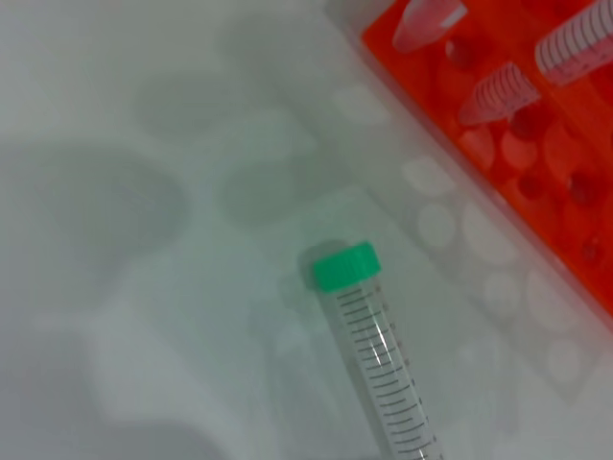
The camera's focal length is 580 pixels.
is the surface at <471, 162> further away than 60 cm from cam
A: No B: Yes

A

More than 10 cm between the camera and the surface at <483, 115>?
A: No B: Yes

B

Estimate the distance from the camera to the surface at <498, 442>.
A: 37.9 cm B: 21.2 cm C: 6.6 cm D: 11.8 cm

B

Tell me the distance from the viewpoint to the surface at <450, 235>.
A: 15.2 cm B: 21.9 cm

B

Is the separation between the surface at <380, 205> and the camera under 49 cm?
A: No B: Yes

B

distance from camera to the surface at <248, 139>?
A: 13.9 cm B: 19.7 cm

B

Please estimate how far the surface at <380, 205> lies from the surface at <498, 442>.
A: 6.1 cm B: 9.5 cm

B

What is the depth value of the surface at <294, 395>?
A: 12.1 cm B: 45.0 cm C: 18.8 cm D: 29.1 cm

C

